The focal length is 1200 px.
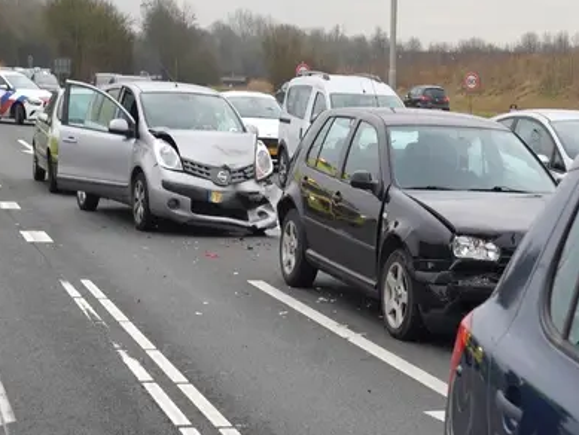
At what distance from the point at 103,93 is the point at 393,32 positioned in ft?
60.5

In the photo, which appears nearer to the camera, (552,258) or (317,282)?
(552,258)

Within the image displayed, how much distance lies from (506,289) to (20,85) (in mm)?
40624

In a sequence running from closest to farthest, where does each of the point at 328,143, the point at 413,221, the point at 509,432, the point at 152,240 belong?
the point at 509,432 < the point at 413,221 < the point at 328,143 < the point at 152,240

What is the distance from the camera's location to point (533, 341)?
3.09m

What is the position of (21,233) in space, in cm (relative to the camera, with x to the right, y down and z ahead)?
(-321, 19, 1429)

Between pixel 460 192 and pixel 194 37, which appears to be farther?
pixel 194 37

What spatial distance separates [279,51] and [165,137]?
135ft

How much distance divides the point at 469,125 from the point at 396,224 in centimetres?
168

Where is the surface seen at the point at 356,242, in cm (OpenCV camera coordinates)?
(53, 19, 944)

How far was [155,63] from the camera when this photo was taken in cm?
6504

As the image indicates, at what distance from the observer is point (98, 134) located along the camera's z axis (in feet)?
51.9

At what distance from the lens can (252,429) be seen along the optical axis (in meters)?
6.25

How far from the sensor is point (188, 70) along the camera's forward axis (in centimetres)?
5936

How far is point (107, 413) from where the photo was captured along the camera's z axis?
21.3 feet

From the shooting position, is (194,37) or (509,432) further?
(194,37)

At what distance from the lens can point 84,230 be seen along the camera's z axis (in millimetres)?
14799

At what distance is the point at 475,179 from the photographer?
939 cm

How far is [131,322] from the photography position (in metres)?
9.05

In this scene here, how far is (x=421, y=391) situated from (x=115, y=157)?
8952 millimetres

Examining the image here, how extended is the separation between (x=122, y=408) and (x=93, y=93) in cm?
1026

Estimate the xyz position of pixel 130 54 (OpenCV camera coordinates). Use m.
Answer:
(-9.33, -9.55, 69.66)

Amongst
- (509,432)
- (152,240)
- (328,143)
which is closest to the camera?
(509,432)
